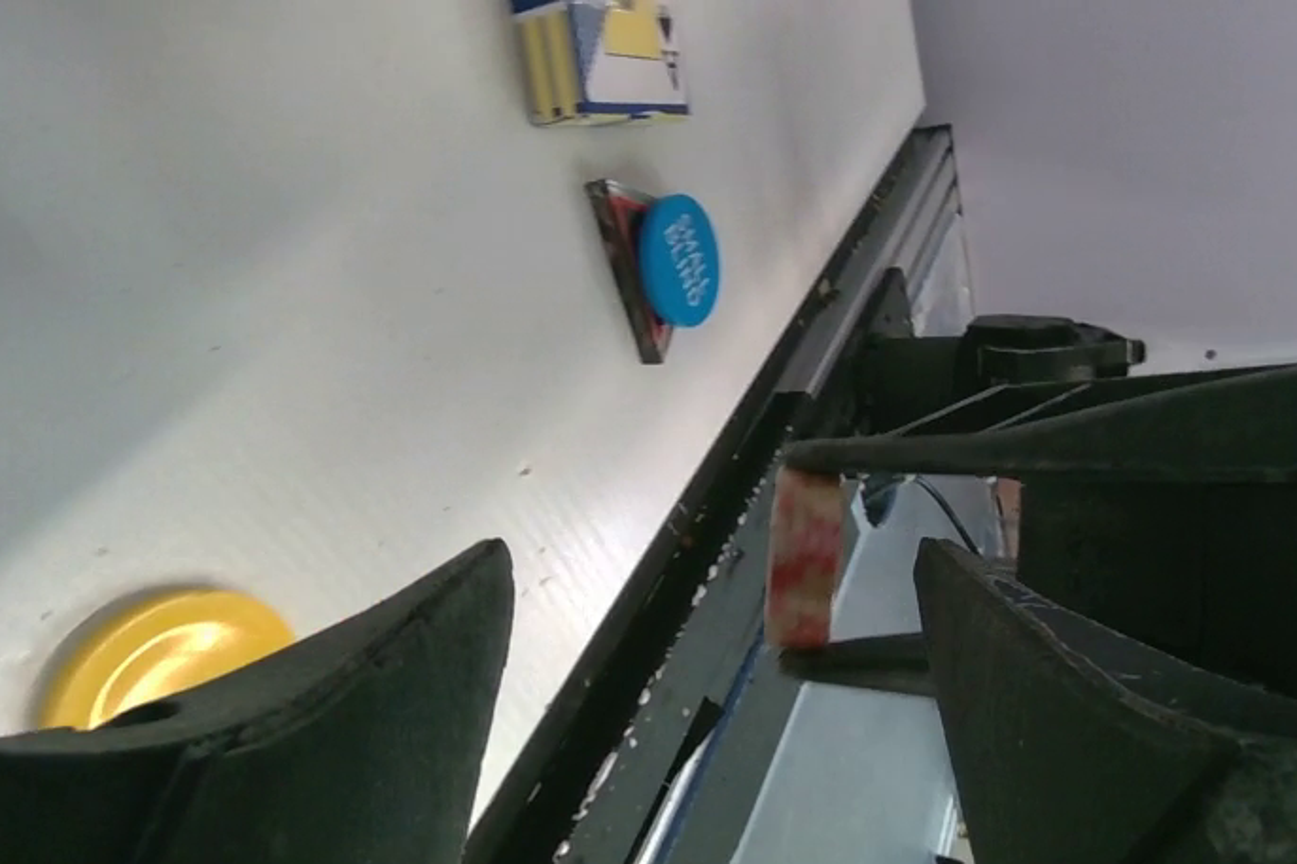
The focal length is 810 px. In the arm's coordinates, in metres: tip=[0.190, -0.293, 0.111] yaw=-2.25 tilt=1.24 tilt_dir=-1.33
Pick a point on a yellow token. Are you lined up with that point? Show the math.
Yellow token: at (191, 634)
Spot straight below the gripper: (341, 523)
Error right in the image ≈ -0.038 m
Error up in the image ≈ -0.019 m
Image right, in the arm's axes = (cos(yaw), sin(yaw)) = (cos(-2.25), sin(-2.25)) = (-0.628, -0.778)
Image up, in the arm's axes = (-sin(yaw), cos(yaw)) = (0.778, -0.628)
Move = error right × image right + error up × image up = -0.038 × (-0.628, -0.778) + (-0.019) × (0.778, -0.628) = (0.009, 0.041) m
Target = tip + move = (0.190, -0.293) + (0.009, 0.041) = (0.199, -0.252) m
Length of the move = √(0.009² + 0.041²) = 0.042 m
Lined up (within 0.02 m)? 0.042 ≥ 0.02, so no
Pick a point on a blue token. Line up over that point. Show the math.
Blue token: at (675, 227)
Spot straight below the gripper: (341, 523)
Error right in the image ≈ 0.129 m
Error up in the image ≈ 0.099 m
Image right, in the arm's axes = (cos(yaw), sin(yaw)) = (cos(-2.25), sin(-2.25)) = (-0.628, -0.778)
Image up, in the arm's axes = (-sin(yaw), cos(yaw)) = (0.778, -0.628)
Move = error right × image right + error up × image up = 0.129 × (-0.628, -0.778) + 0.099 × (0.778, -0.628) = (-0.004, -0.163) m
Target = tip + move = (0.190, -0.293) + (-0.004, -0.163) = (0.186, -0.456) m
Length of the move = √((-0.004)² + (-0.163)²) = 0.163 m
Already lined up (within 0.02 m)? 0.163 ≥ 0.02, so no
